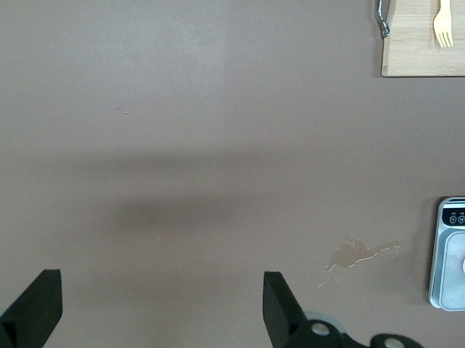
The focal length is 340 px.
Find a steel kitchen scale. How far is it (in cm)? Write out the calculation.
Location: (448, 262)
Edge pixels: (447, 198), (447, 310)
Size in the image = 310 - 198 = 112 px
Physical size ~ 19.7 cm
Distance from the camera = focal length * physical size / size in the image = 340 * 19.7 / 112 = 59.8 cm
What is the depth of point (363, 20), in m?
0.521
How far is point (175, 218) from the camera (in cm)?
57.0
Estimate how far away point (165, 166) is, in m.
0.553
